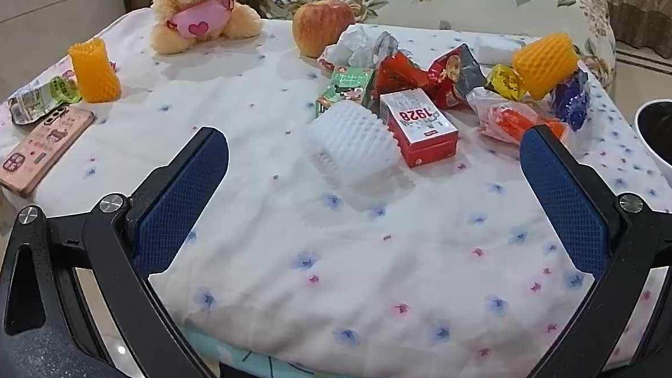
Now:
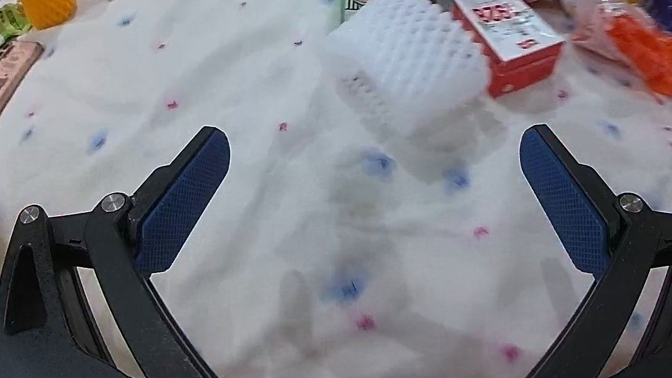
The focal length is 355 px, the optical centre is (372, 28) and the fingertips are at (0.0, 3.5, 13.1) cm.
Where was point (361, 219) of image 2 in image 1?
[318, 228]
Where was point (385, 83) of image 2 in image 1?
[338, 157]
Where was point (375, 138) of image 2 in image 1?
[331, 187]
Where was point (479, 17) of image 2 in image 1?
[402, 117]
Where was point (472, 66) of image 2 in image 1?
[386, 145]
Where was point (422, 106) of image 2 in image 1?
[357, 169]
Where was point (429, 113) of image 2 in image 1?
[362, 174]
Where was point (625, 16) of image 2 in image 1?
[510, 111]
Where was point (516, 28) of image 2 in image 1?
[427, 124]
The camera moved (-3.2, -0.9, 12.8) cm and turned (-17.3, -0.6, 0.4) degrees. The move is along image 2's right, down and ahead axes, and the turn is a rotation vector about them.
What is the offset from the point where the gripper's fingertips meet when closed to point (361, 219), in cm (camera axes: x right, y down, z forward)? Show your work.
In image 1: (318, 228)
Lens distortion: too large to triangulate
Depth by eye ≈ 13.8 cm
Right of the camera ≈ -0.5 cm
Down from the camera ≈ 8.3 cm
Offset = (right, down, depth) − fingertips = (-0.5, 8.3, 13.8) − (0.0, 3.5, 13.1) = (-0.5, 4.8, 0.7) cm
If I closed now, would that point be between the fingertips? no
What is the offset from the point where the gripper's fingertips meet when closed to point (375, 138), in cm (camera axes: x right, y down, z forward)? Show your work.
In image 1: (331, 187)
Lens distortion: too large to triangulate
Depth by eye ≈ 17.3 cm
Right of the camera ≈ 0.2 cm
Down from the camera ≈ 5.6 cm
Offset = (right, down, depth) − fingertips = (0.2, 5.6, 17.3) − (0.0, 3.5, 13.1) = (0.2, 2.1, 4.2) cm
If I closed now, would that point be between the fingertips? no
